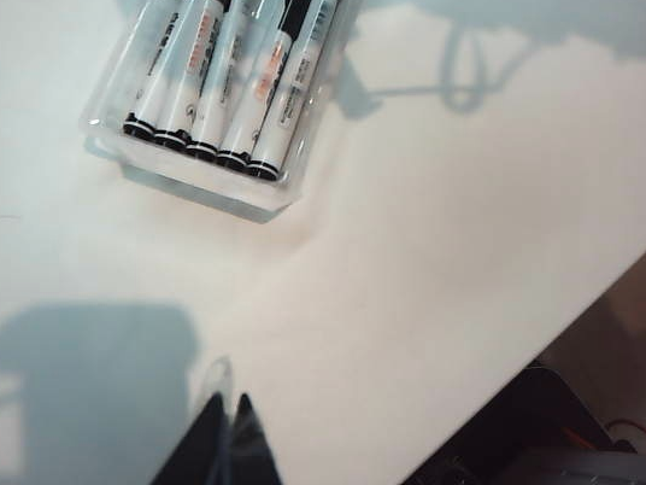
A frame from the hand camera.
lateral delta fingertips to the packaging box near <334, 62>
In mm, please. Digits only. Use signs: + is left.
-36
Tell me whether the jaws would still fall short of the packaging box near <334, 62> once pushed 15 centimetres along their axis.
yes
